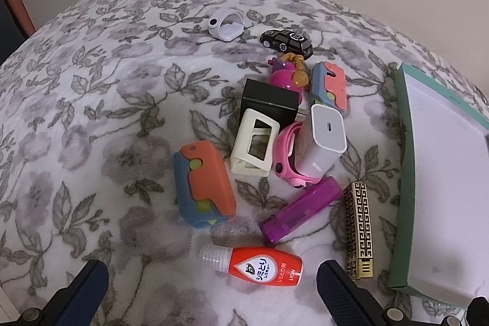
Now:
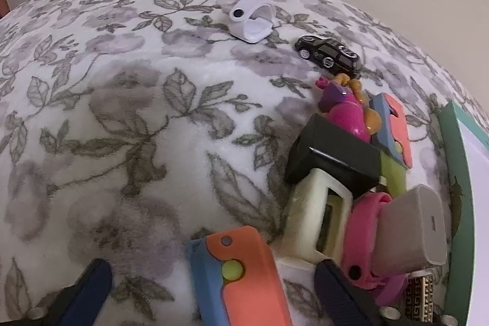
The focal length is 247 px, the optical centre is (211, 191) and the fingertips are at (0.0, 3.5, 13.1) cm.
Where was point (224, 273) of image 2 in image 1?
[190, 166]
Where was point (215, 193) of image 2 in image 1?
[193, 131]
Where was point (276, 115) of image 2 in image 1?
[237, 85]
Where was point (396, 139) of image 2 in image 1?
[328, 90]
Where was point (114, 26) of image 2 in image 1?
[131, 37]
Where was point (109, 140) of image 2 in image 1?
[130, 108]
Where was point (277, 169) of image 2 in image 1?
[234, 116]
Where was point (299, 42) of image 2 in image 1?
[262, 35]
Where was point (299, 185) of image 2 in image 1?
[241, 121]
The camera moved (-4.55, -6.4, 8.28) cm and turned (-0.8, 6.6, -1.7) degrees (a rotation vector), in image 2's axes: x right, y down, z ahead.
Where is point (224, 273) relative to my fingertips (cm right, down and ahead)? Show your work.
Match in image 1: (190, 166)
Lens distortion: small
With the camera's turn undone = (190, 166) rotated by (0.8, -6.6, 1.7) degrees = (162, 161)
Disparity in y = 161 − 273 = -112 px
Pixels from centre = 161 − 191 = -30 px
Depth = (focal length × move down − pixels from centre × move ahead) ÷ disparity = (247 × (-6.4) − (-30) × 8.28) ÷ (-112) = (-1580.8 − (-248.4)) ÷ (-112) = -1332.4 ÷ (-112) = 11.9 cm
Right of the camera ≈ 0.7 cm
Down from the camera ≈ 4.1 cm
Offset = (right, down, depth) − fingertips = (0.7, 4.1, 11.9) − (0.0, 3.5, 13.1) = (0.7, 0.6, -1.2) cm
Would closing now pinch that exact spot? yes
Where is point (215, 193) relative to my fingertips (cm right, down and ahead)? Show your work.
Match in image 1: (193, 131)
Lens distortion: small
With the camera's turn undone = (193, 131) rotated by (0.8, -6.6, 1.7) degrees = (166, 125)
Disparity in y = 125 − 193 = -68 px
Pixels from centre = 125 − 191 = -66 px
Depth = (focal length × move down − pixels from centre × move ahead) ÷ disparity = (247 × (-6.4) − (-66) × 8.28) ÷ (-68) = (-1580.8 − (-546.48)) ÷ (-68) = -1034.32 ÷ (-68) = 15.2 cm
Right of the camera = (x − centre x) × depth ÷ focal length = (215 − 211) × 15.2 ÷ 247 = 0.2 cm
Down from the camera = (y − centre y) × depth ÷ focal length = (193 − 191) × 15.2 ÷ 247 = 0.1 cm
Offset = (right, down, depth) − fingertips = (0.2, 0.1, 15.2) − (0.0, 3.5, 13.1) = (0.2, -3.4, 2.1) cm
Would closing now pinch that exact spot? no
